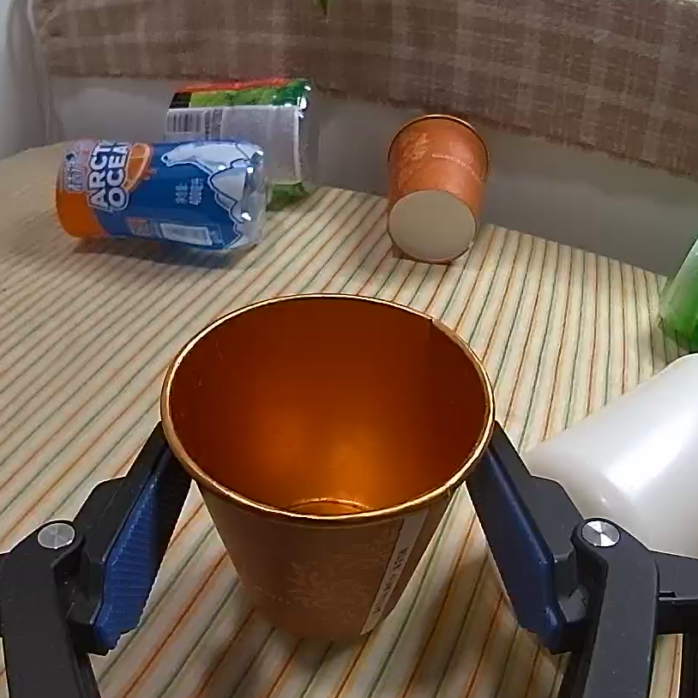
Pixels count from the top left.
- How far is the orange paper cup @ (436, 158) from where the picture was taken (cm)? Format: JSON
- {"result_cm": 29.9}
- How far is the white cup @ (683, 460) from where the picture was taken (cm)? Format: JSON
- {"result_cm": 11.7}
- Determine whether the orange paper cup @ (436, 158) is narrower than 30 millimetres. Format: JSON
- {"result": false}
